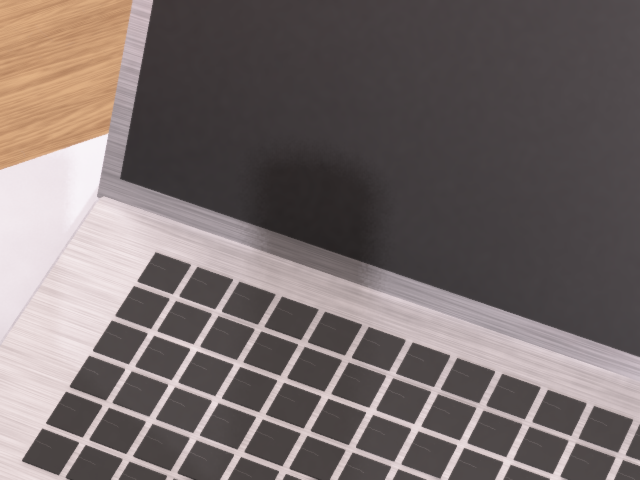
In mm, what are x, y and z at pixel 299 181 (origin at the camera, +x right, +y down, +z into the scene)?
(-8, -23, 990)

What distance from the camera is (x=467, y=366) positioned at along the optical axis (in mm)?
964

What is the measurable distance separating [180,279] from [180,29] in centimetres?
10.0

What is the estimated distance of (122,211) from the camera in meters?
1.02

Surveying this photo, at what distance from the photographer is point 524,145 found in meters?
0.95

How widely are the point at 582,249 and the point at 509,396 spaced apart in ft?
0.21

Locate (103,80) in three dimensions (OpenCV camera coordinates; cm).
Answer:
(-17.7, -13.1, 202.4)

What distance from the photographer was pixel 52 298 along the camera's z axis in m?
0.99

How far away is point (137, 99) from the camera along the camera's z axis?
3.307 ft

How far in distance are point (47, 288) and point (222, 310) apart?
0.07m

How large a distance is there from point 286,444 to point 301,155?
0.12 meters

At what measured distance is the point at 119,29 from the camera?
81.12 inches

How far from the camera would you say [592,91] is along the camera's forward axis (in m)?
0.93

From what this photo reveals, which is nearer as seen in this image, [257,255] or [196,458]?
[196,458]

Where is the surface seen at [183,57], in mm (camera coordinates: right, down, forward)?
(-55, -73, 995)

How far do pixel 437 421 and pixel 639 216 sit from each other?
0.360 feet

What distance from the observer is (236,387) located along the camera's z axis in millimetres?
961

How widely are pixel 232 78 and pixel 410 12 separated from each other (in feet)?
0.27

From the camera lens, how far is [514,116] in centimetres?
94.8
